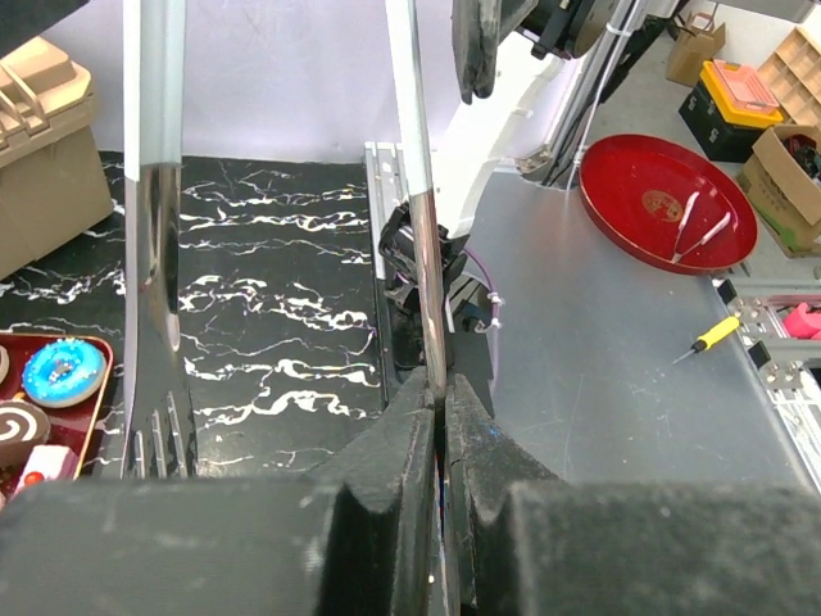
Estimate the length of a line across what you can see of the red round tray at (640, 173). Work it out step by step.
Actual size ~ 29.3 cm
Edge pixels: (584, 159), (750, 254)
Apparent size = sqrt((750 - 584)**2 + (254 - 159)**2) = 191 px
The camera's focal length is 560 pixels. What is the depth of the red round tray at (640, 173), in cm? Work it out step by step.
Distance = focal length * actual size / apparent size = 560 * 29.3 / 191 = 85.9 cm
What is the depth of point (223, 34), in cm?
65.1
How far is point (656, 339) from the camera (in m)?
0.739
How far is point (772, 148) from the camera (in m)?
2.162
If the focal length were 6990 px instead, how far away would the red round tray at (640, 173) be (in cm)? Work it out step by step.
Distance = focal length * actual size / apparent size = 6990 * 29.3 / 191 = 1072.3 cm
